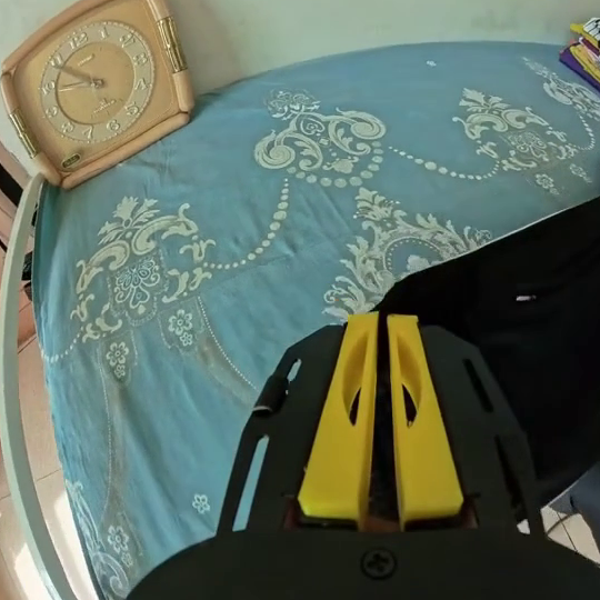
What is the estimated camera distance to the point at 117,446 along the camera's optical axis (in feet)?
1.070

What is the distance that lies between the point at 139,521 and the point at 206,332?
23.6cm

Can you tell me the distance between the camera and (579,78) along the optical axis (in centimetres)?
51.6

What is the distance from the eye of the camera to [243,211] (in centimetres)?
43.3

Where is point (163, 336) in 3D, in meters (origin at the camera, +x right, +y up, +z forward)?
(-0.170, -0.041, 0.375)

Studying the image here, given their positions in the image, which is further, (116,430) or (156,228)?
(156,228)

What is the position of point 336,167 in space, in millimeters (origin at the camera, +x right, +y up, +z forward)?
(46, 195, 440)

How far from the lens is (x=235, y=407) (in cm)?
32.2

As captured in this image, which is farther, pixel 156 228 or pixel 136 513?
pixel 156 228

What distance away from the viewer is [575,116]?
1.465 feet

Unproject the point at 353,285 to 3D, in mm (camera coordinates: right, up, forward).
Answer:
(61, 18, 358)

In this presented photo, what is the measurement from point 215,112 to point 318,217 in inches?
13.96

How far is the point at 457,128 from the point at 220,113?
433mm

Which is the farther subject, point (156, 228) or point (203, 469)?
point (156, 228)

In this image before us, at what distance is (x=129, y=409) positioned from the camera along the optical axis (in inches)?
13.48

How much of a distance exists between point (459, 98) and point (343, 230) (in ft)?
1.306

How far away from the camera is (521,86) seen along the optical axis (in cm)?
49.9

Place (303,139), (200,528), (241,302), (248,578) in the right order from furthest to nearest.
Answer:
(303,139)
(241,302)
(200,528)
(248,578)

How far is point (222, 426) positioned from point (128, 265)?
0.275m

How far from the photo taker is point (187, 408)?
33.1 centimetres

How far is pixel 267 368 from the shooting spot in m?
0.334

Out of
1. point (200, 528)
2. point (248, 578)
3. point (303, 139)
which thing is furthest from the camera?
point (303, 139)

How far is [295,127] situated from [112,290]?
14.91 inches
